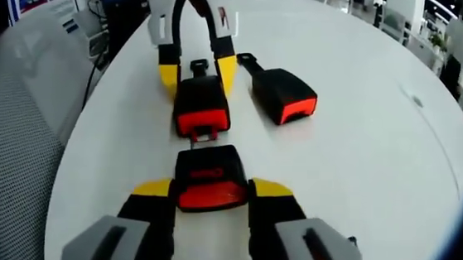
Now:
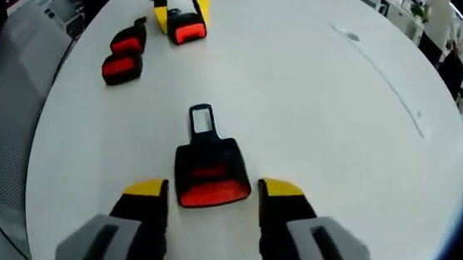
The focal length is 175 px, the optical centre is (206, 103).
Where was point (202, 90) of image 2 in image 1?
[328, 207]
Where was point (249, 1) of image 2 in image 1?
[322, 51]
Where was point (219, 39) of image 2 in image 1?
[323, 116]
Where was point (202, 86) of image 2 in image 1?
[326, 201]
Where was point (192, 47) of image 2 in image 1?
[296, 129]
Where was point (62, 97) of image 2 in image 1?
[85, 176]
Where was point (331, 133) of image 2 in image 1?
out of view
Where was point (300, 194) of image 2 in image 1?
on the gripper
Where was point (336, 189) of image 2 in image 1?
out of view
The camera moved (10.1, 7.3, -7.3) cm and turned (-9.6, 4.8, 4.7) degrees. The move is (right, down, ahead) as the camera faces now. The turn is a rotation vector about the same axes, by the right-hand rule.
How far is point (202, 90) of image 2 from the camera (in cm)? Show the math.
In image 1: (328, 207)
Lens distortion: too large to triangulate
Depth ≈ 19.1 cm
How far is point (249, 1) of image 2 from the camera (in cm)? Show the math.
In image 1: (322, 51)
Lens distortion: too large to triangulate
Depth ≈ 36.4 cm
